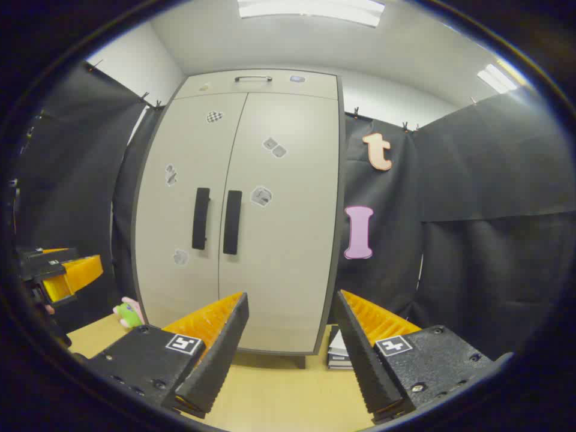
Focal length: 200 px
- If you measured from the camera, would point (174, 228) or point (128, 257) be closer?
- Point (174, 228) is the nearer one.
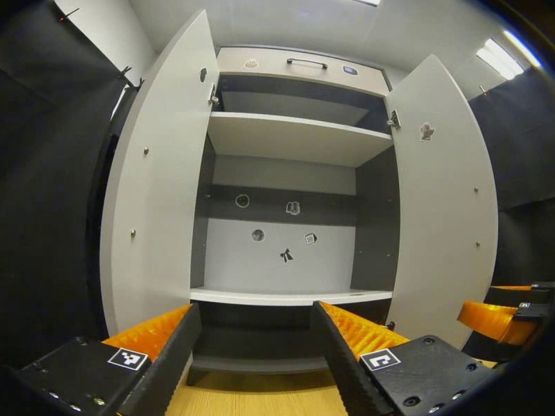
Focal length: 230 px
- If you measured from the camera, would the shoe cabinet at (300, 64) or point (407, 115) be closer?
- Point (407, 115) is the nearer one.
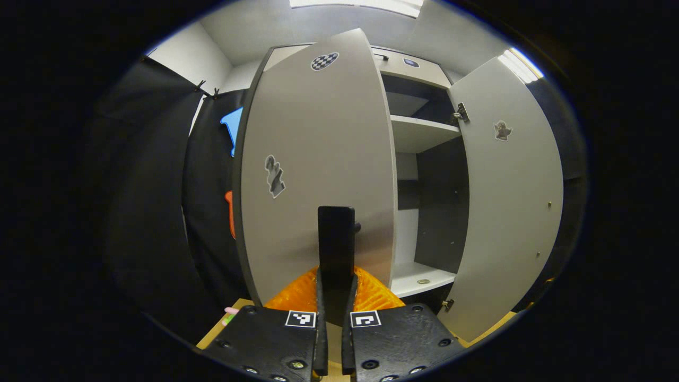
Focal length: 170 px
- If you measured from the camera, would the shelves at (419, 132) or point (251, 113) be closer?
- Point (251, 113) is the nearer one.
